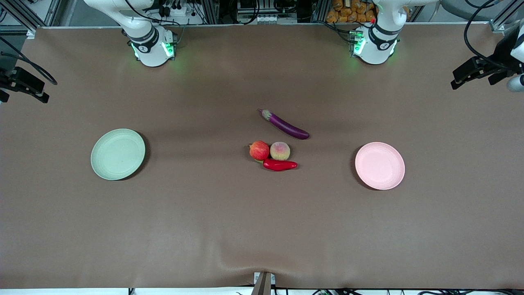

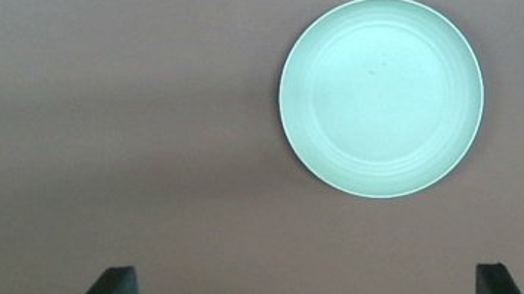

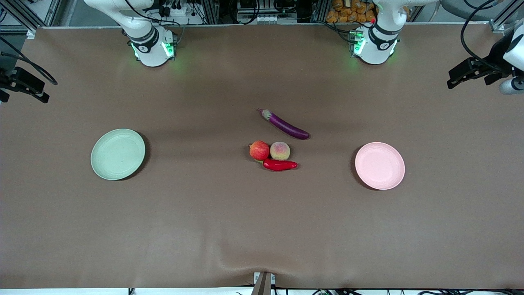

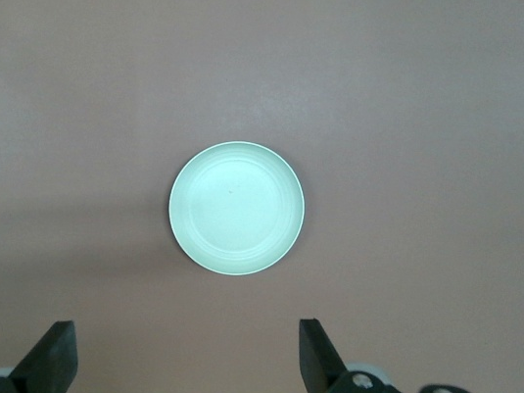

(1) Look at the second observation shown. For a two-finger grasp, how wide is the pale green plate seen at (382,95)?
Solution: I'd say 22.5 cm.
